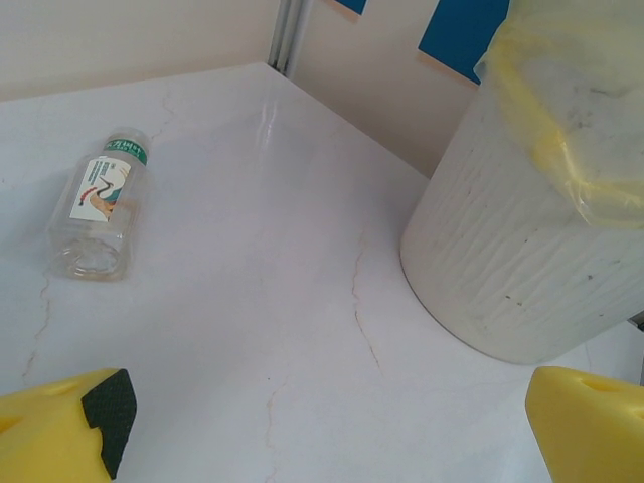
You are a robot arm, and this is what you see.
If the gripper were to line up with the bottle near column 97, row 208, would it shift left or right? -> Left
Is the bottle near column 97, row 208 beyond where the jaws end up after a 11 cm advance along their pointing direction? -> Yes
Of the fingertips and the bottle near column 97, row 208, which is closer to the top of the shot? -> The bottle near column 97, row 208
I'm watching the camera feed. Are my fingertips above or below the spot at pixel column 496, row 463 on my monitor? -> Above
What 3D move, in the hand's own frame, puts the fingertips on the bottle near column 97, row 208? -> Left by 17.3 cm, down by 3.4 cm, forward by 20.7 cm
